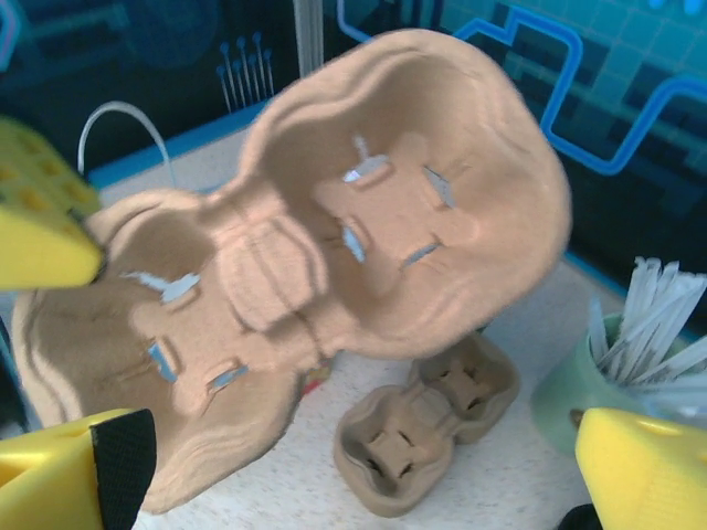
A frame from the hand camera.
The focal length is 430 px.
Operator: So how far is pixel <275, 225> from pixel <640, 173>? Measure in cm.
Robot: 59.9 cm
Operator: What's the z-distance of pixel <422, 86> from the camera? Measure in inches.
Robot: 6.3 in
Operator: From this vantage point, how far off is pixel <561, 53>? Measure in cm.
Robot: 57.2 cm
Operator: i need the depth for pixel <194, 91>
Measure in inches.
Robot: 33.3 in
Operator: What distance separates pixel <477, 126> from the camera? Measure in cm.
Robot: 15.6 cm
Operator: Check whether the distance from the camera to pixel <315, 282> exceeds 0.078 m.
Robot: yes
